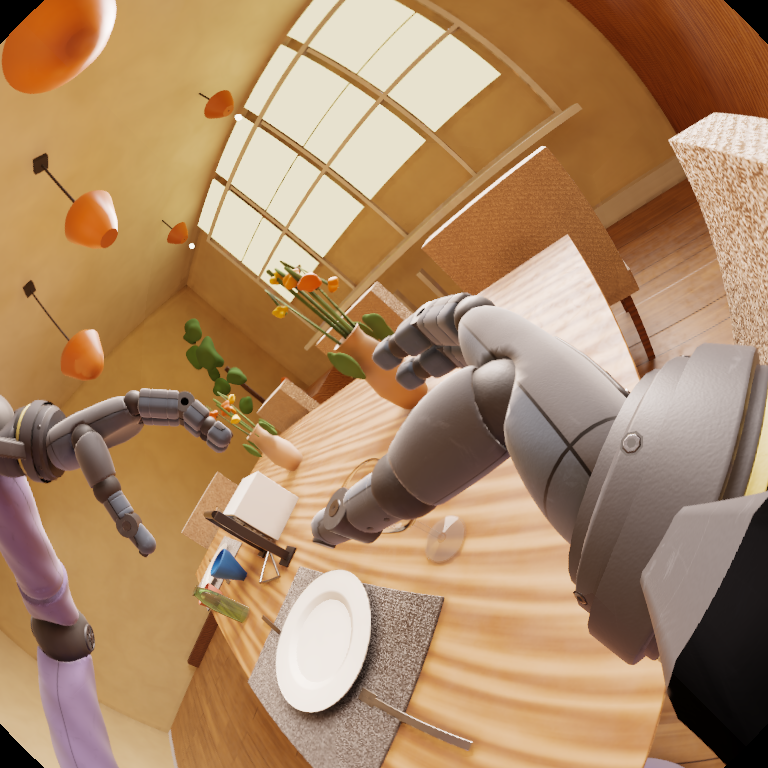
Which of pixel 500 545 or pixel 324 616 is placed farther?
pixel 324 616

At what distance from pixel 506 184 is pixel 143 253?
3391mm

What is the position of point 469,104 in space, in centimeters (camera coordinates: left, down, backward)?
(-63.5, -207.7, -156.6)

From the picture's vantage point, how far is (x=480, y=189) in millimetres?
2056

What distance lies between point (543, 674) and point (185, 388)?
14.047 ft

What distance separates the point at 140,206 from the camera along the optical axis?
178.3cm

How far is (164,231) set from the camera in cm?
242.4

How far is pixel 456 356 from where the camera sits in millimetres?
145

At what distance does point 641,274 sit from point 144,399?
2.012 meters

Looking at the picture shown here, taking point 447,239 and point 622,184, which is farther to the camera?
point 622,184

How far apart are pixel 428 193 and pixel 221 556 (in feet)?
8.993

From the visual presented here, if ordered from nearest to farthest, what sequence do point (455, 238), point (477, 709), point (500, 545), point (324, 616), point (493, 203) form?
1. point (477, 709)
2. point (500, 545)
3. point (324, 616)
4. point (493, 203)
5. point (455, 238)

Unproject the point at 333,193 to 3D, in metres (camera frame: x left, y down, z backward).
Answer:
(0.439, -1.658, -2.314)

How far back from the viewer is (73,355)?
3.718 ft

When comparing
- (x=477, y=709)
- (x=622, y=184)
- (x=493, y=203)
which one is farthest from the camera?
(x=622, y=184)

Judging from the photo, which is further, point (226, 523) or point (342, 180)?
point (342, 180)

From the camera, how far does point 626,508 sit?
3.2cm

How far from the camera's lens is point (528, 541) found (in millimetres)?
283

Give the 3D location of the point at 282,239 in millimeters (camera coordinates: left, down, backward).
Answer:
(1035, -1473, -2798)

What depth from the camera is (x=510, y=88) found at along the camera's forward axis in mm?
1365

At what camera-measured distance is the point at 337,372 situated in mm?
3295

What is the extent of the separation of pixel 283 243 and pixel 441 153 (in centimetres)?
177.4

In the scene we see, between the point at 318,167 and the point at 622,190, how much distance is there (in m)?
2.547
